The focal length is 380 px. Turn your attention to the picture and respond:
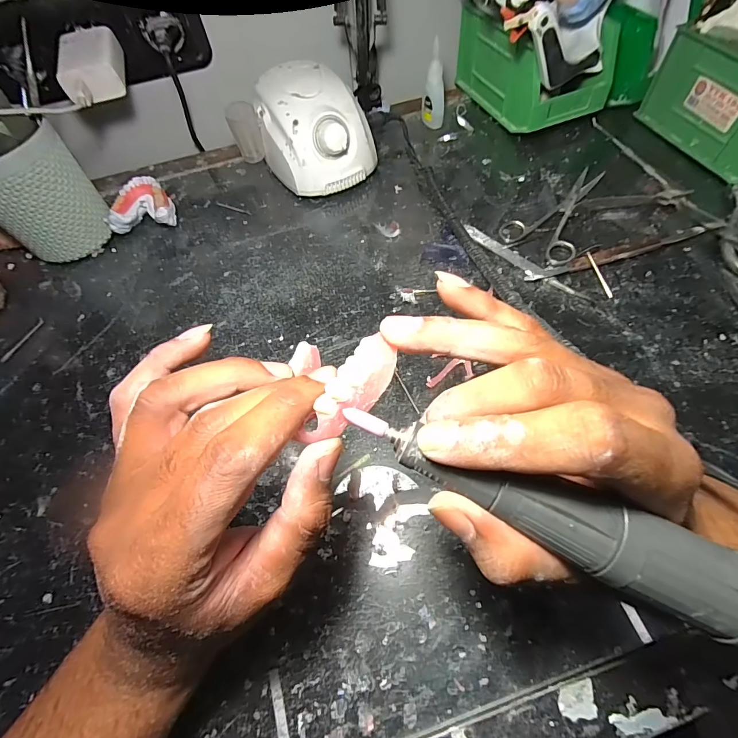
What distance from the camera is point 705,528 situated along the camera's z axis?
0.17 metres

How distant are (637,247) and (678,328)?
0.277ft

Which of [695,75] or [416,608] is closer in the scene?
[416,608]

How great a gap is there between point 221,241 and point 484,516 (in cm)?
38.2

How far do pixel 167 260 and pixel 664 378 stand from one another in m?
0.46

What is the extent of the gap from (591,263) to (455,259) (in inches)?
4.62

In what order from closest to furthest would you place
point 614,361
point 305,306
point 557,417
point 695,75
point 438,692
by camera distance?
point 557,417, point 438,692, point 614,361, point 305,306, point 695,75

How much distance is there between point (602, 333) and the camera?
1.034ft

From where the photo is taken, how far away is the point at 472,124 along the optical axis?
46.6cm

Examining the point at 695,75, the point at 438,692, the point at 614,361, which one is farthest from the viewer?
the point at 695,75

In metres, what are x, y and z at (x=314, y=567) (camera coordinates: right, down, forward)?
(-0.035, 0.126, 0.243)

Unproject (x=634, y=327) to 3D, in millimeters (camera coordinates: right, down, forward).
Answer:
(219, -34, 315)

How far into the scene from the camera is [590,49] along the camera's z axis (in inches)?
15.67

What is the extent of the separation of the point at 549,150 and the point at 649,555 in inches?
18.13

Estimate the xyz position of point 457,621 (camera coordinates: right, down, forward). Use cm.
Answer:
(5.2, 14.9, 22.5)

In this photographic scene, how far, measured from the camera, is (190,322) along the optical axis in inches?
13.86

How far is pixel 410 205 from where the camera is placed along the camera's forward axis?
1.346 feet

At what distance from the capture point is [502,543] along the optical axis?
4.91 inches

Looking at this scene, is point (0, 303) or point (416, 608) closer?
point (416, 608)

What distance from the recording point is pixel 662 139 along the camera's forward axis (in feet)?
1.44

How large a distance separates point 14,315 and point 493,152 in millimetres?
534

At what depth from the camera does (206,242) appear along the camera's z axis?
40.4 cm

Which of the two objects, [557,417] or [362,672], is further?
[362,672]
